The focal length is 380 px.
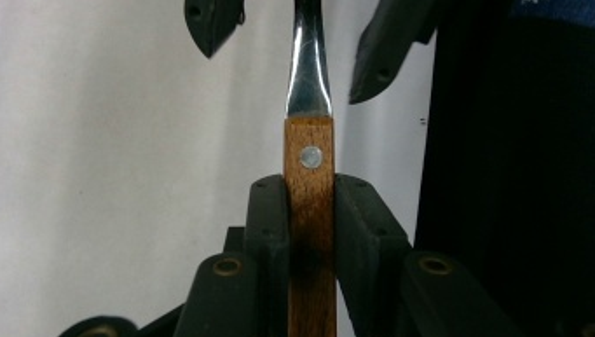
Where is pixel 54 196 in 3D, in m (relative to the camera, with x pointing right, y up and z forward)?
(-0.108, -0.012, 0.161)

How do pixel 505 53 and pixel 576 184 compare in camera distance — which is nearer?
pixel 576 184

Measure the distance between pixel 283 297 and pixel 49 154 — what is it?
5.84 inches

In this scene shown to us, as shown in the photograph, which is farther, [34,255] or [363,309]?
[34,255]

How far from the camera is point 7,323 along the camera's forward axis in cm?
15.3

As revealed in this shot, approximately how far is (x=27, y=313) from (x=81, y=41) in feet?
0.41

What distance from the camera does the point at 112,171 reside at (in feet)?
0.53

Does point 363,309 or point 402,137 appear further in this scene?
point 402,137

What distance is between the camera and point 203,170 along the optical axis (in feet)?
0.53

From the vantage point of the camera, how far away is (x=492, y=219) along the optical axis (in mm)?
173

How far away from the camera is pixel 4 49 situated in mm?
173

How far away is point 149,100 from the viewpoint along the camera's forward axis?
0.546ft

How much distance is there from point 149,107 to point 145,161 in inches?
0.96

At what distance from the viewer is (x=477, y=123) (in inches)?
6.84

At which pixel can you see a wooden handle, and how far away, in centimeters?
[309,206], 8.6 centimeters

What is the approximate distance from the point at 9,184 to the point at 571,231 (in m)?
0.24

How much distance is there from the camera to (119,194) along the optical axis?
160 millimetres

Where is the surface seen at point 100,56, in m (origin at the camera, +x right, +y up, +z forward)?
(-0.091, 0.052, 0.171)
